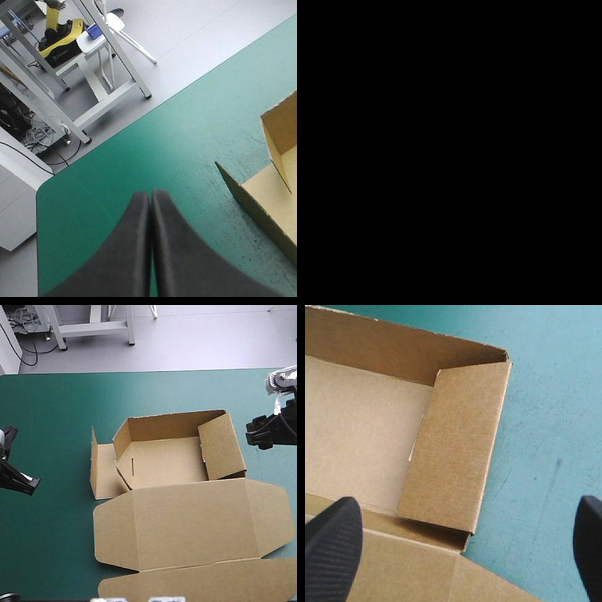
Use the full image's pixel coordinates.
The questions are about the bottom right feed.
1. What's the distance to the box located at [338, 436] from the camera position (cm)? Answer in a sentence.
In this image, the depth of the box located at [338, 436] is roughly 45 cm.
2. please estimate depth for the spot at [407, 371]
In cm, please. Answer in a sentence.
The spot at [407, 371] is at a depth of 46 cm.
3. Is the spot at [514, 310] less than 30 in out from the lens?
yes
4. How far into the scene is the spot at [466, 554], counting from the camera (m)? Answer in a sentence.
Along the camera's viewing axis, the spot at [466, 554] is 0.41 m out.
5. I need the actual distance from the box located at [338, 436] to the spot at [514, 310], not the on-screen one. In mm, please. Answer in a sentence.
In the real scene, the box located at [338, 436] and the spot at [514, 310] are separated by 308 mm, point to point.
